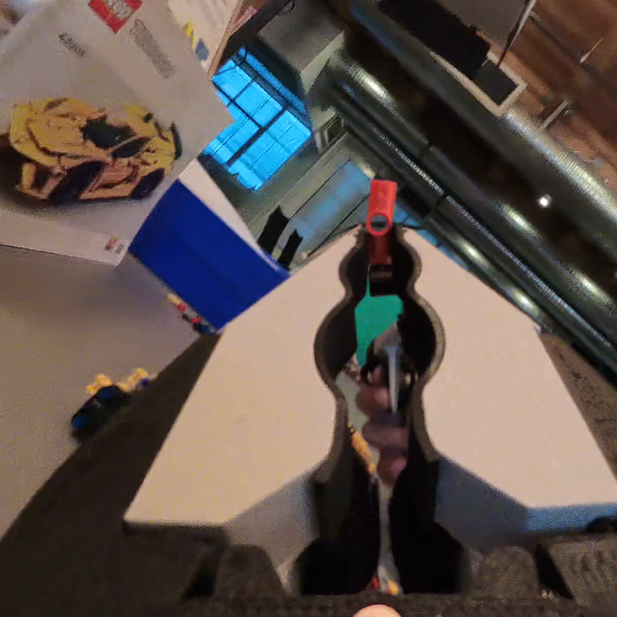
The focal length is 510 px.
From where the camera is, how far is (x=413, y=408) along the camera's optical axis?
0.079 metres

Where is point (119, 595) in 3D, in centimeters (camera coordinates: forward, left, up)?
(6.2, 1.9, -3.1)

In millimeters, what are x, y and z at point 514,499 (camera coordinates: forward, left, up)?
(64, -28, -25)

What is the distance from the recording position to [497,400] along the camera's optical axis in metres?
0.078

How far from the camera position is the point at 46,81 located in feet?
1.013

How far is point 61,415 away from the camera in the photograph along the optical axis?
10.26 inches

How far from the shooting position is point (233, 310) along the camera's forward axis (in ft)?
2.083

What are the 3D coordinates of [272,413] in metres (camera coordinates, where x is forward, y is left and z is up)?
(0.082, 0.004, -0.016)

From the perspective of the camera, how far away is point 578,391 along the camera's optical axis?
78mm

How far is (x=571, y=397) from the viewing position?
7.7 cm

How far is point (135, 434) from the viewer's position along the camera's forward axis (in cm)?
8.2

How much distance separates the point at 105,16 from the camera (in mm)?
306
